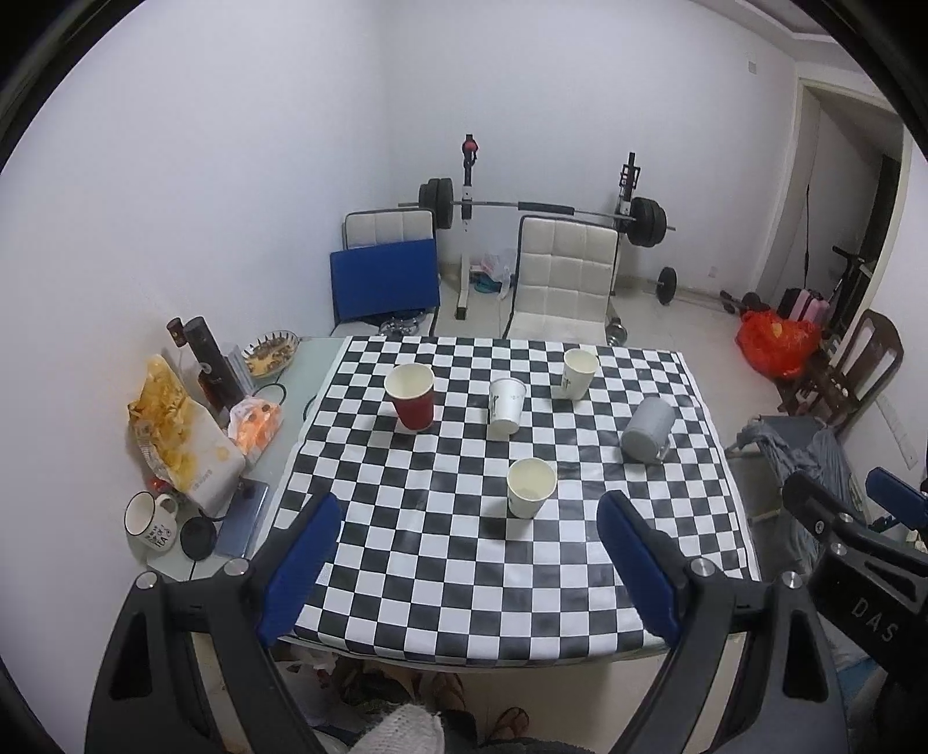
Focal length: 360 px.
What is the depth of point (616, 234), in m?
1.216
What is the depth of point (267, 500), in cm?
57.0
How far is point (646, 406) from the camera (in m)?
0.631
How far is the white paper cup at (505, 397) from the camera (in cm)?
70.0
